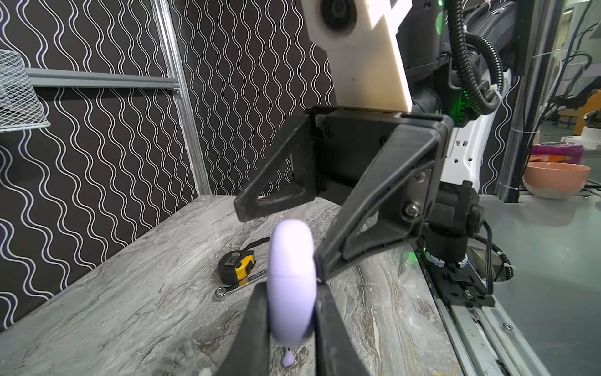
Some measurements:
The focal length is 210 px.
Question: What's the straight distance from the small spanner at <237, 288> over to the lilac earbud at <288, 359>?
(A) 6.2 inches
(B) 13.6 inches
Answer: (A)

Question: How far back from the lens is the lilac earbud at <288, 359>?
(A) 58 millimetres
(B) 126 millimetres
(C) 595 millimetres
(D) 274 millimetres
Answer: (D)

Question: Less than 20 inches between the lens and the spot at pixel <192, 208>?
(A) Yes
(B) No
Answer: (B)

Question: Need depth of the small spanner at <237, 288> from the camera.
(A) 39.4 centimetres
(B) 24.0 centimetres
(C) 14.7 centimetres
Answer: (A)

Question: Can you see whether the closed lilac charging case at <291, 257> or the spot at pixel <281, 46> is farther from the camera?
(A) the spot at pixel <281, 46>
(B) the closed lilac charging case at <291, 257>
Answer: (A)

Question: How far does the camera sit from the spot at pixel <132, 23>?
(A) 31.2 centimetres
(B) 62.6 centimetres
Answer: (B)

